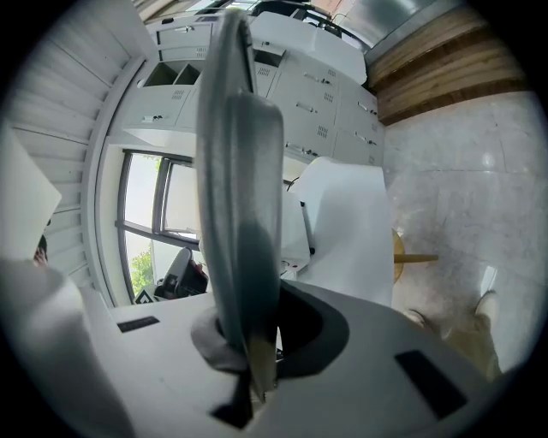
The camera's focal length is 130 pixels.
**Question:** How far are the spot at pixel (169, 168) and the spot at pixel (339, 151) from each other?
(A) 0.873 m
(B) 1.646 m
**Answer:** B

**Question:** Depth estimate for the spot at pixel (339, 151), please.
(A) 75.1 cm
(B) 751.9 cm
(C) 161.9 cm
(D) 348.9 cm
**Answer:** A

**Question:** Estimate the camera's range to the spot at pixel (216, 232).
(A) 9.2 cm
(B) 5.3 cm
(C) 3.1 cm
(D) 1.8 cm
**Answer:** B

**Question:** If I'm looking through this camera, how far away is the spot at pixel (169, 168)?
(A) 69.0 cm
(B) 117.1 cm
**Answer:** B

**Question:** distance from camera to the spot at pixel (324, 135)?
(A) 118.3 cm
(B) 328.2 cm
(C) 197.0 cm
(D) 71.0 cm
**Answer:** D

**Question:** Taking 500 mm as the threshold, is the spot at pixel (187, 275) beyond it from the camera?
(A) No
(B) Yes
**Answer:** A

